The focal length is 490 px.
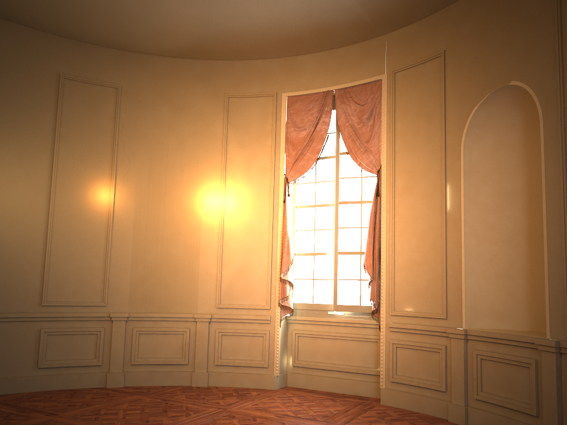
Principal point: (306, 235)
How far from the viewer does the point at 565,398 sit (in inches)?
146

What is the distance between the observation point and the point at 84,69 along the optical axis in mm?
6164

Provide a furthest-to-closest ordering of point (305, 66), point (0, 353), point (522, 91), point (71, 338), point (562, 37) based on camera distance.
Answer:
point (305, 66) → point (71, 338) → point (0, 353) → point (522, 91) → point (562, 37)

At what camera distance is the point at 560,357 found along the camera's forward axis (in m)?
3.77

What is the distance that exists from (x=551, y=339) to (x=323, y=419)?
216 centimetres

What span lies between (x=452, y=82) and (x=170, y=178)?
361 cm

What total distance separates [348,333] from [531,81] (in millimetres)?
3360

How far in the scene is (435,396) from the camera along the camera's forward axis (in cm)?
494

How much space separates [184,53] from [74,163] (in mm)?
1996

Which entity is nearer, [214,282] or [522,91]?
[522,91]

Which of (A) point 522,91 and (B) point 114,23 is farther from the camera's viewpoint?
(B) point 114,23

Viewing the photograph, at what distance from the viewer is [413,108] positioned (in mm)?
5463

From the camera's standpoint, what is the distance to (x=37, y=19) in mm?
5684

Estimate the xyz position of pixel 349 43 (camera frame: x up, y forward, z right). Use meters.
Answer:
(2.37, 6.08, 0.53)

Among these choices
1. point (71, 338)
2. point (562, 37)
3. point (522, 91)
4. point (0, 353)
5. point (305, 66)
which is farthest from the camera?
point (305, 66)

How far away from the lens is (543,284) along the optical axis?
453 cm

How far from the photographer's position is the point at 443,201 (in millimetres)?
5029

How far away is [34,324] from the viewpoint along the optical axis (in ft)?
18.6

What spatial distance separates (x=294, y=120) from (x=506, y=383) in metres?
3.92

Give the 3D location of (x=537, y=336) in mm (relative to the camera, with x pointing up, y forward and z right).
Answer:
(-851, 4132, 1950)

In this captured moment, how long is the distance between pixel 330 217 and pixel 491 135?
2158 millimetres

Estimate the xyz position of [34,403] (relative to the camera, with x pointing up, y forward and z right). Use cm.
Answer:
(-173, 506, -280)

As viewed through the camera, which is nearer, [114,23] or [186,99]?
[114,23]
